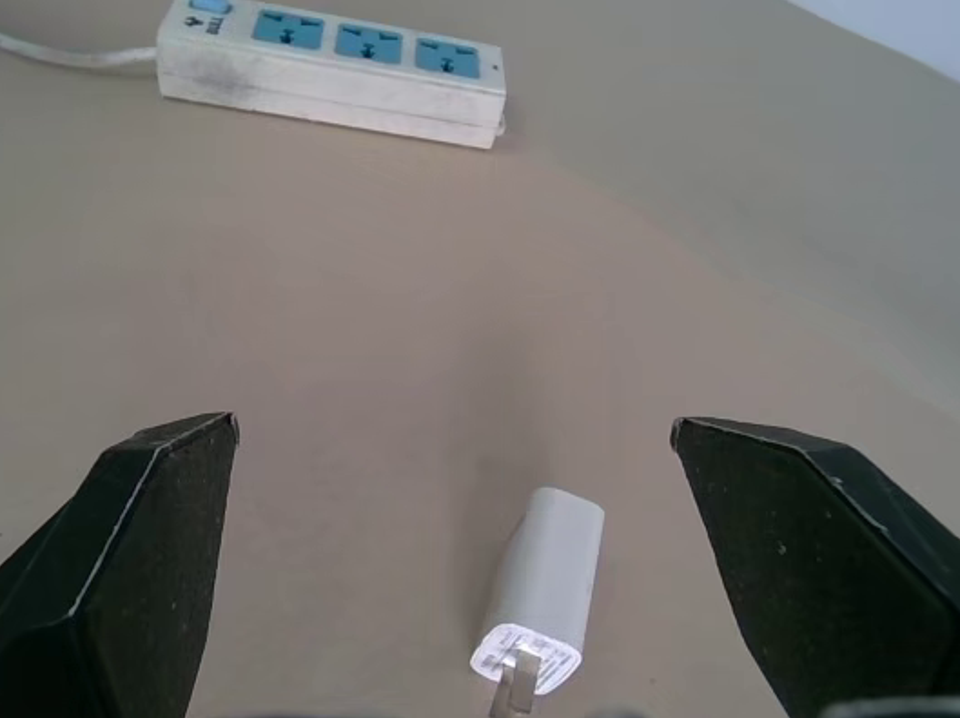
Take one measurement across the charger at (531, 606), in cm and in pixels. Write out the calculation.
True span ≈ 2.9 cm
Edges: (492, 594), (587, 625)
Span in pixels = √((587 − 492)² + (625 − 594)²) = 100 px
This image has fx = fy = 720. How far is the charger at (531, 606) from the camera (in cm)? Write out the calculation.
Depth = focal length × true span ÷ span in pixels = 720 × 2.9 ÷ 100 = 20.9 cm
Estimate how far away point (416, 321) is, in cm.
30.3
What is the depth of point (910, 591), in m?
0.060
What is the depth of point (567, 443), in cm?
27.6
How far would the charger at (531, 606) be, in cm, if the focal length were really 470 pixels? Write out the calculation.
Depth = focal length × true span ÷ span in pixels = 470 × 2.9 ÷ 100 = 13.6 cm
